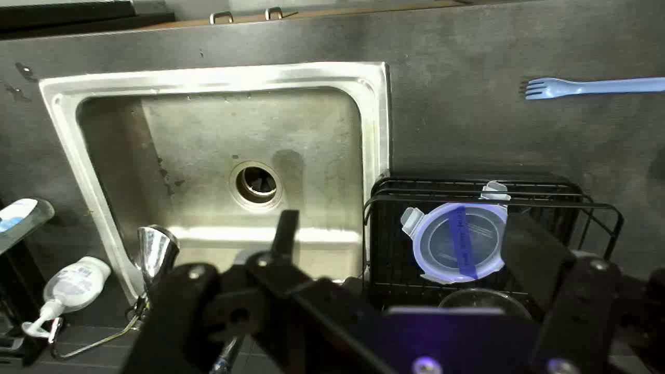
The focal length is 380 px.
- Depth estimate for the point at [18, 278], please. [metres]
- about 0.767 metres
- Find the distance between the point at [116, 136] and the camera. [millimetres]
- about 682 millimetres
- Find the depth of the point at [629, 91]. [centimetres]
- about 49.4 centimetres
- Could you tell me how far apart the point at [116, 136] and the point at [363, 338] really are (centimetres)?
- about 73.2 centimetres
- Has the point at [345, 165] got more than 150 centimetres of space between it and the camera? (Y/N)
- N
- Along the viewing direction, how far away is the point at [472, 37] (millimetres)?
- about 490 millimetres
